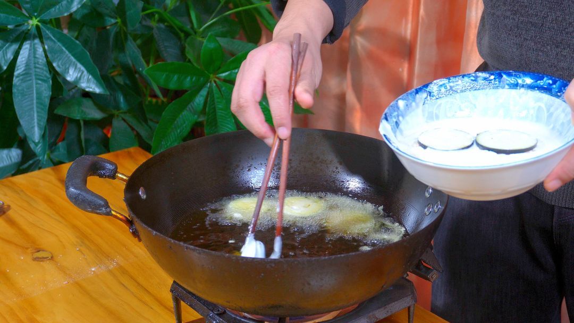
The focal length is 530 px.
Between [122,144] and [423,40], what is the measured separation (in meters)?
1.04

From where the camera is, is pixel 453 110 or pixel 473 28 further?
pixel 473 28

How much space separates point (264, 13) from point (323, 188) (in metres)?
0.97

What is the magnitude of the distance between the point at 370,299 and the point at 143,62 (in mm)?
1152

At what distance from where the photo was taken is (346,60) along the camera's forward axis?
1.72m

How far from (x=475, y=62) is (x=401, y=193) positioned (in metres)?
0.52

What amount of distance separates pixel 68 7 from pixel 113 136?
521 mm

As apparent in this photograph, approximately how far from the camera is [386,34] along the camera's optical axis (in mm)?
1515

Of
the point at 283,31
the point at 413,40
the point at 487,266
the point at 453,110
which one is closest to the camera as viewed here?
the point at 453,110

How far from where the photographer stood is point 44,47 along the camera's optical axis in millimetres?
1534

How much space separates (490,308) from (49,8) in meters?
1.33

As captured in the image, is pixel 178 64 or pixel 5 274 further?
pixel 178 64

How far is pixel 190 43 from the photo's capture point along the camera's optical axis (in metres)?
1.75

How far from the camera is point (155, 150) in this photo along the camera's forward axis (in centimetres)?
152

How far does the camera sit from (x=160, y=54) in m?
1.79

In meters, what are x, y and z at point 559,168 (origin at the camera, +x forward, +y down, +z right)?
(0.63, 0.01, 0.33)

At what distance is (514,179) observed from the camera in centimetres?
59

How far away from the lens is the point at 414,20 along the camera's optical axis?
143cm

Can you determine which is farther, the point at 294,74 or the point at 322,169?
the point at 322,169

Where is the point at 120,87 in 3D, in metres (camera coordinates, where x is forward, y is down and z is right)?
(1.80, -0.25, -0.57)

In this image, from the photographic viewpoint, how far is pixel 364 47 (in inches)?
61.8

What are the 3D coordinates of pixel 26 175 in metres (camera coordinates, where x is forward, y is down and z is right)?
(1.39, 0.04, -0.69)

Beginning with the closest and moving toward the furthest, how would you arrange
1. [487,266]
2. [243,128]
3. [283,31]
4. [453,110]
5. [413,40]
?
[453,110] < [283,31] < [487,266] < [413,40] < [243,128]
